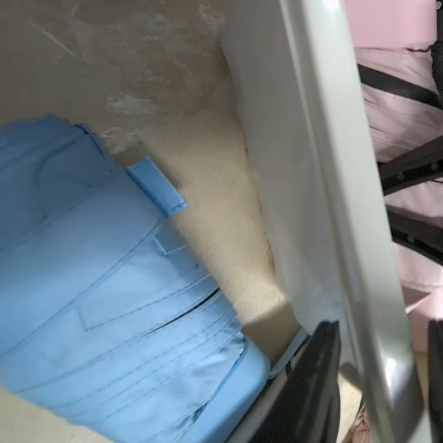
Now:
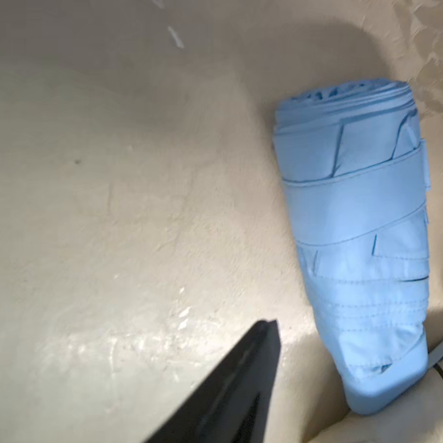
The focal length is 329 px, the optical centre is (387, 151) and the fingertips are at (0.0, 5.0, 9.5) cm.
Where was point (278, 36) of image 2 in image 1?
out of view
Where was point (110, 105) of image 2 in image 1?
out of view
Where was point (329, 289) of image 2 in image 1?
[45, 395]
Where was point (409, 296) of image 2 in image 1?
[181, 335]
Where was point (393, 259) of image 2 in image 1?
[126, 316]
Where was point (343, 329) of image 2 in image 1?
[100, 419]
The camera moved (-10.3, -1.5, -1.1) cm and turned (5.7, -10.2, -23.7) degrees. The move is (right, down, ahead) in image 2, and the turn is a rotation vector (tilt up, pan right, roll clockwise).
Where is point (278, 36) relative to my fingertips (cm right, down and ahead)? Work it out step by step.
Same point in image 1: out of view, so can't triangulate
Estimated depth ≈ 15.9 cm
Right of the camera ≈ -5.2 cm
Down from the camera ≈ -5.2 cm
Offset = (right, down, depth) - fingertips = (-5.2, -5.2, 15.9) - (0.0, 5.0, 9.5) = (-5.2, -10.2, 6.4) cm
Between the fingers? no
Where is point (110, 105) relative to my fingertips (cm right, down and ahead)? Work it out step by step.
Same point in image 1: out of view, so can't triangulate
Estimated depth ≈ 13.1 cm
Right of the camera = (x - centre x) * depth / focal length = (110 - 387) * 13.1 / 329 = -11.0 cm
Down from the camera = (y - centre y) * depth / focal length = (105 - 151) * 13.1 / 329 = -1.8 cm
Offset = (right, down, depth) - fingertips = (-11.0, -1.8, 13.1) - (0.0, 5.0, 9.5) = (-11.0, -6.8, 3.6) cm
Between the fingers? no
